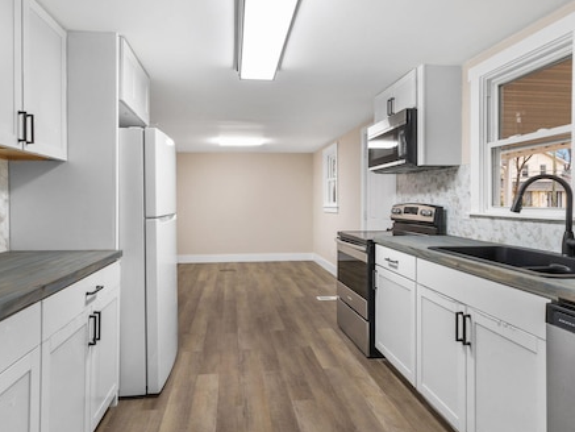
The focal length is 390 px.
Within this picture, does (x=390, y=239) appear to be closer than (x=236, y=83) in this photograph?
Yes

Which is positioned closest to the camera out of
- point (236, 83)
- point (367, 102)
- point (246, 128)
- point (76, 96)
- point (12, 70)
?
point (12, 70)

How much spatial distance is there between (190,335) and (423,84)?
286 cm

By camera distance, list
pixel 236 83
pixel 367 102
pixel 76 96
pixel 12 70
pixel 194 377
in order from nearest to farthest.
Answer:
pixel 12 70, pixel 76 96, pixel 194 377, pixel 236 83, pixel 367 102

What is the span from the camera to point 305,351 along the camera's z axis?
315cm

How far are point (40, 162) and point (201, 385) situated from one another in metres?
1.71

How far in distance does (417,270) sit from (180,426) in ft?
5.22

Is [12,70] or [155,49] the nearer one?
[12,70]

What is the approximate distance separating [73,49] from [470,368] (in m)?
2.74

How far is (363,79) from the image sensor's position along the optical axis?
11.1ft

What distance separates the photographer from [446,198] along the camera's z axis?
3.22 m

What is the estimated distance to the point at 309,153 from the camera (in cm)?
827

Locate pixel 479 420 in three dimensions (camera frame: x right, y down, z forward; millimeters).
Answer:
(847, 906, 1777)

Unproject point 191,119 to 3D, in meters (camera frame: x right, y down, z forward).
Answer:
(-1.20, -1.20, 4.80)

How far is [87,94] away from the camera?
2.26 m

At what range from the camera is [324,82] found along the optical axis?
11.3 feet

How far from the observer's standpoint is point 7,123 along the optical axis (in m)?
1.65

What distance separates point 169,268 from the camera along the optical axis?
108 inches

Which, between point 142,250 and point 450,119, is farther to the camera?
point 450,119

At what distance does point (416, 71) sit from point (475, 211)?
117 centimetres

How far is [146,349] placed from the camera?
240cm

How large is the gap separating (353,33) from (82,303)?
213cm

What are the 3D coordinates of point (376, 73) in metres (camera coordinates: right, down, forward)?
(0.72, -1.16, 3.22)
